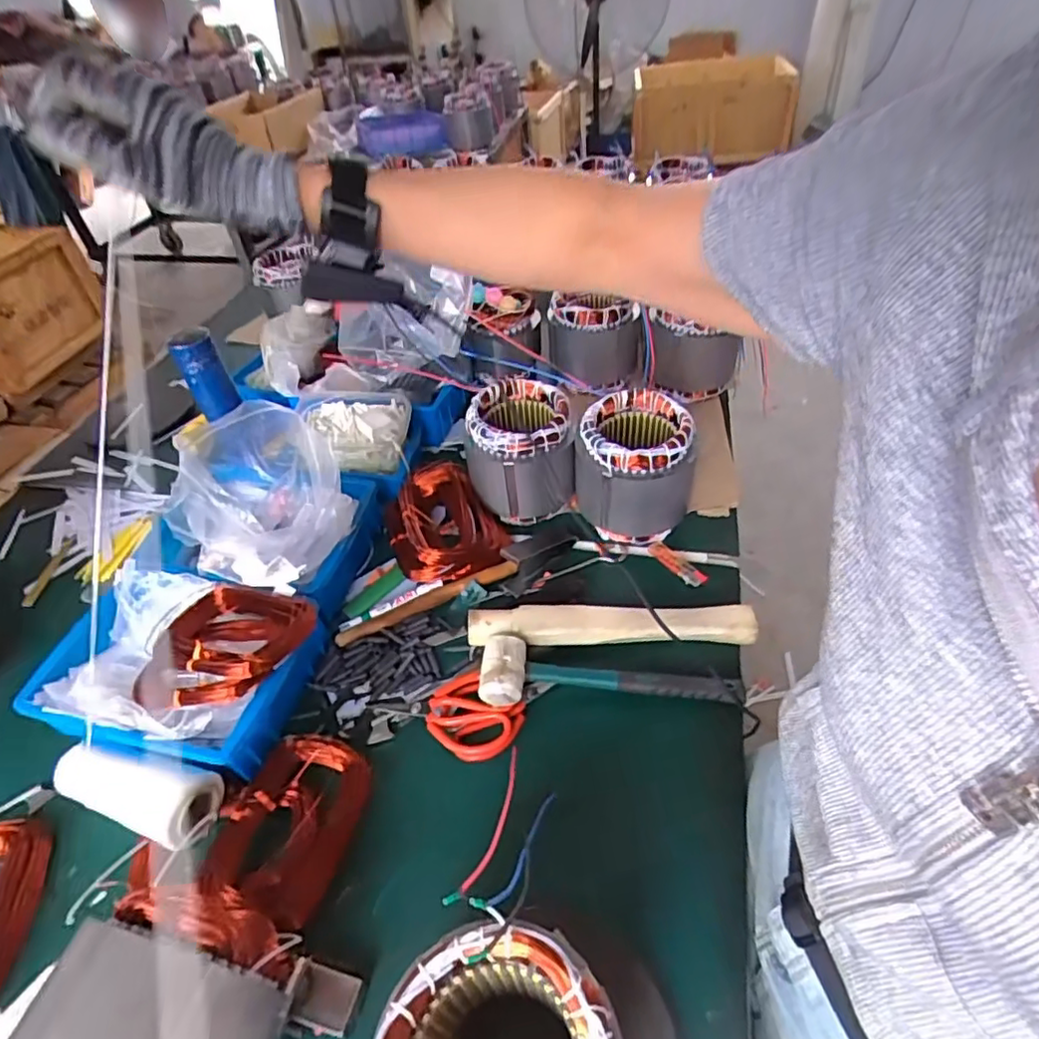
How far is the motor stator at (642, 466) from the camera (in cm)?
82.0
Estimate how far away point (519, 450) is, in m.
0.80
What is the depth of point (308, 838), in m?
0.60
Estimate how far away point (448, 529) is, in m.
0.83
